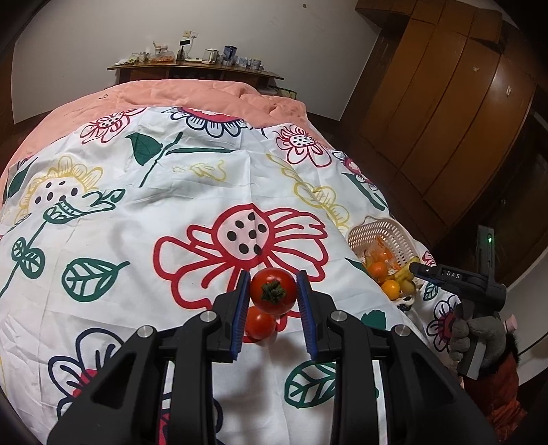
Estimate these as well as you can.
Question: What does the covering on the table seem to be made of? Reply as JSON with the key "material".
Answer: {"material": "fabric"}

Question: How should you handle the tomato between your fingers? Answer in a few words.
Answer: Grip gently to avoid crushing it.

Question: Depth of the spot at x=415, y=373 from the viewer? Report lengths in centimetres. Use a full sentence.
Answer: The estimated depth of the spot at x=415, y=373 from the camera is 4.3 centimeters.

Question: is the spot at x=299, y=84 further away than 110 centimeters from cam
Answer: yep

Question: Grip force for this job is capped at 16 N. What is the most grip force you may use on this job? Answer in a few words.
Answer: 16 N

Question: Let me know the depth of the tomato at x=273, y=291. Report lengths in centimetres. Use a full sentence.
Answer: In camera coordinates, the tomato at x=273, y=291 has a depth of 11.0 centimeters.

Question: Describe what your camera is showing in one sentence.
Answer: Black gripper fingers are at a round red tomato above a table with a floral cloth, with a basket of fruit or vegetables to the right and another black gripper held by a gloved hand beyond it.

